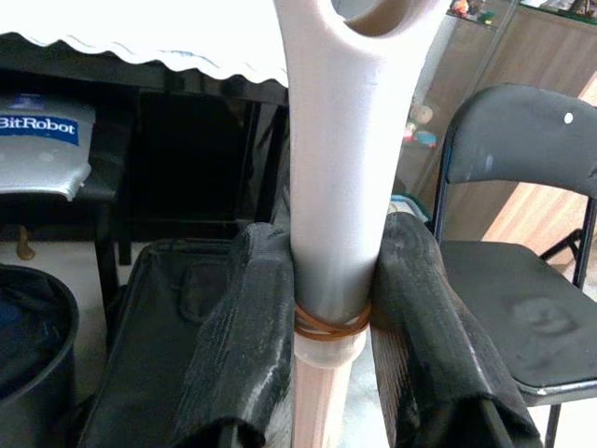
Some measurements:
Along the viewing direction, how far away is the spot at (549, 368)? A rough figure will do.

The spot at (549, 368) sits about 63 centimetres away.

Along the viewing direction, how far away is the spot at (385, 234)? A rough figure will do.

The spot at (385, 234) sits about 9 centimetres away.

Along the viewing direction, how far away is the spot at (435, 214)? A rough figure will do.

The spot at (435, 214) sits about 72 centimetres away.

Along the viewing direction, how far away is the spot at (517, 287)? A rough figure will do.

The spot at (517, 287) sits about 80 centimetres away.

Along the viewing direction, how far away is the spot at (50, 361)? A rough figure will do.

The spot at (50, 361) sits about 59 centimetres away.

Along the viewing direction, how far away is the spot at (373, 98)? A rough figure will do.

The spot at (373, 98) sits about 6 centimetres away.

